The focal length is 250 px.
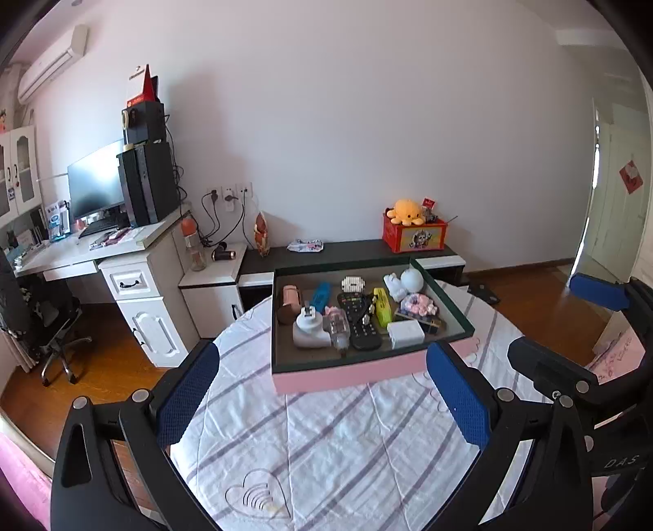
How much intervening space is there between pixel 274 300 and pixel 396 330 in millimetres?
193

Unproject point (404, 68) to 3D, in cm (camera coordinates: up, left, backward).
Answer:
(111.5, -46.8, -101.0)

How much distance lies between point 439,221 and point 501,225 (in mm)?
764

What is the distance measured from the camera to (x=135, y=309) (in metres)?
0.91

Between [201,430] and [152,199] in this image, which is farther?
[152,199]

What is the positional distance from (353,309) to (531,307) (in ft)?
6.05

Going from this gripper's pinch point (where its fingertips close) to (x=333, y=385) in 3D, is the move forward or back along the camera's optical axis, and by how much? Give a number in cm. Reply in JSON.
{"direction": "forward", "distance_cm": 16.7}

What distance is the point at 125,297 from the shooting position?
0.86 meters

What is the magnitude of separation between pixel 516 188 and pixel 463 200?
58.0 cm

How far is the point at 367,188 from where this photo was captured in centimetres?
133.5

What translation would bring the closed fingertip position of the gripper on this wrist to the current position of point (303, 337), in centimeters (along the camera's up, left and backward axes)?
(-6.2, 2.4, -21.6)

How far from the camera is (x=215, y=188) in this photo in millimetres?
1230

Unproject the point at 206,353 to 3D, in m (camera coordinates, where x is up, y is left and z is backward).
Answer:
(-0.037, 0.049, -0.097)

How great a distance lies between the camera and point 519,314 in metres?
1.35

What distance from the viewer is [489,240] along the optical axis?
161.0 cm

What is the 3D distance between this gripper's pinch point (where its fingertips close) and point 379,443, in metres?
0.20

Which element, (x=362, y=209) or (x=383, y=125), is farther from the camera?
(x=362, y=209)

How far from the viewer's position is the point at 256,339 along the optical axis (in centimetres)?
38.1

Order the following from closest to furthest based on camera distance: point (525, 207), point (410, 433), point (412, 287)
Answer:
point (410, 433) < point (412, 287) < point (525, 207)

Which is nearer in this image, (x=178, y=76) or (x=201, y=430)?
(x=201, y=430)

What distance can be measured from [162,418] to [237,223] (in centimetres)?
137.5

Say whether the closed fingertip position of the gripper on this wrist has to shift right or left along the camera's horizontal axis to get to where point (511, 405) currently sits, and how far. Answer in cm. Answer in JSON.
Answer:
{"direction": "right", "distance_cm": 6.2}

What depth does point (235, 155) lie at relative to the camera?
1162 millimetres

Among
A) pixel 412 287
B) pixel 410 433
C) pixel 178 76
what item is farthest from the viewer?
pixel 178 76

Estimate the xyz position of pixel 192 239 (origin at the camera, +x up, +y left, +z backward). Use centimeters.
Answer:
(13.8, 59.6, -105.8)

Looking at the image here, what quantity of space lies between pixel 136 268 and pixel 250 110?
923 mm

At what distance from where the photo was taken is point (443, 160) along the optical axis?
1293 millimetres
